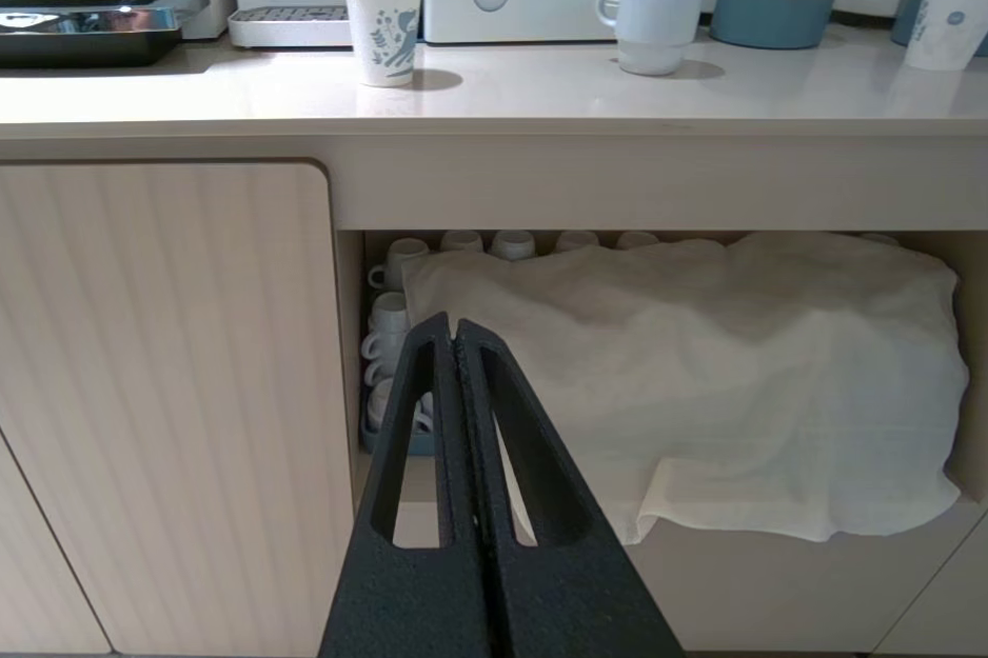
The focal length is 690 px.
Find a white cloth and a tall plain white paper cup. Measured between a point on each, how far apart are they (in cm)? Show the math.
White cloth: pixel (746, 370), depth: about 85.1 cm
Tall plain white paper cup: pixel (937, 27), depth: about 65.8 cm
Gap across the image: about 34.0 cm
Depth gap = 85.1 - 65.8 = 19.3 cm
Distance = sqrt(gap across the image^2 + depth gap^2) = sqrt(34.0^2 + 19.3^2) = 39.1 cm
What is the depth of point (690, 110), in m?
0.59
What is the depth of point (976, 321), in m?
0.88
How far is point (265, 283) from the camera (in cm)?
67.0
